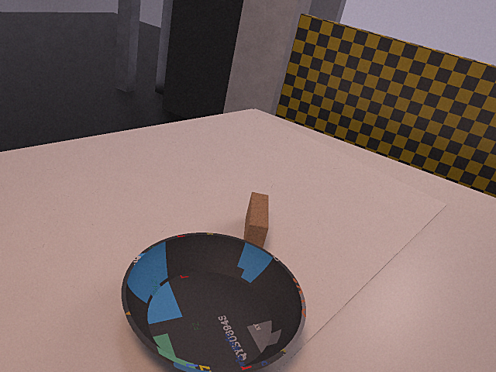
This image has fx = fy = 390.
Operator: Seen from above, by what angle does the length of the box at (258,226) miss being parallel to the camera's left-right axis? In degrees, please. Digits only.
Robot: 87
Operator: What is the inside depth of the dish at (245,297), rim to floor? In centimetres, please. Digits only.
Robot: 2.6
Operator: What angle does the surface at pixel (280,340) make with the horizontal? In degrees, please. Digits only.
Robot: 56
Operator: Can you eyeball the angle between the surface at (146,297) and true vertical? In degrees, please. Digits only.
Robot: 39
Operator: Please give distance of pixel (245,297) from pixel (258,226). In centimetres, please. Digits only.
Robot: 6.5
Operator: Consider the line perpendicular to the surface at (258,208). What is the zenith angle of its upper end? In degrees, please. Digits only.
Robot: 0
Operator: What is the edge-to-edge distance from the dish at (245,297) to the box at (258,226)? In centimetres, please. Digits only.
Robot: 1.9
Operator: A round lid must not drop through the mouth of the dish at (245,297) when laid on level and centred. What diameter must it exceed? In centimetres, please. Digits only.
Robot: 12.3
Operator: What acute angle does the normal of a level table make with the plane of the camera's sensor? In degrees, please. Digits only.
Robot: 29
